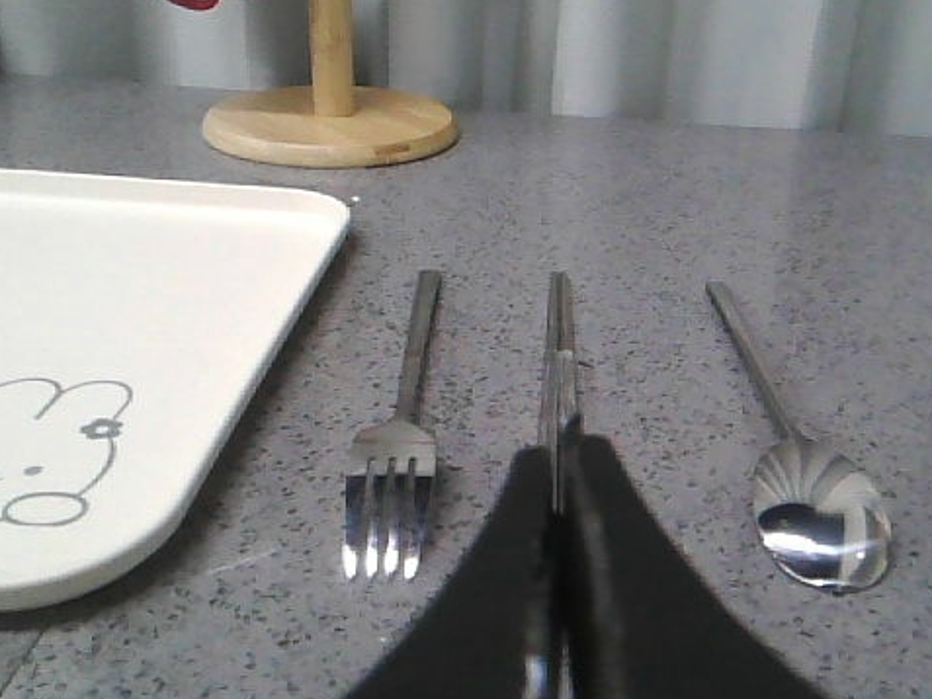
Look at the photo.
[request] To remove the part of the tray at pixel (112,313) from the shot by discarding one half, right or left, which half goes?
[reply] Left.
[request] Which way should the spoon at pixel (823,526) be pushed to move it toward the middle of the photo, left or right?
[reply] Left.
